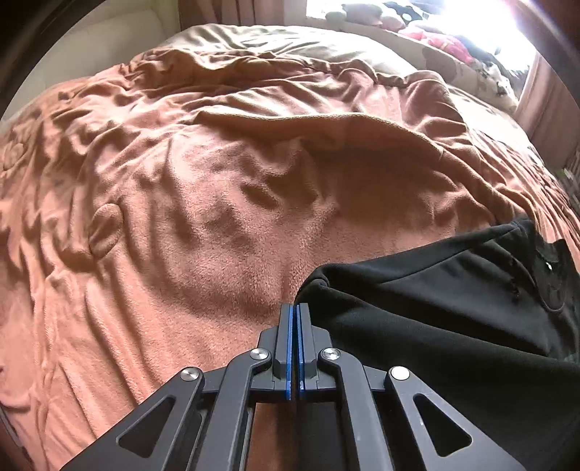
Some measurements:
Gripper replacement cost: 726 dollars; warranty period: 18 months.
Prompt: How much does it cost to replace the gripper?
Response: 726 dollars

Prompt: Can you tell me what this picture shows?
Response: A robot gripper is positioned at the edge of a dark garment lying on a rumpled, salmon-coloured blanket, with some soft-looking items in the bright background.

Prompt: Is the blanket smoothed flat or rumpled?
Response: Rumpled, with many creases

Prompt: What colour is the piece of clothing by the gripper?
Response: The piece of clothing is black.

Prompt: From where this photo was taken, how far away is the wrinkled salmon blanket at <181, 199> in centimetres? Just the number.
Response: 15.3

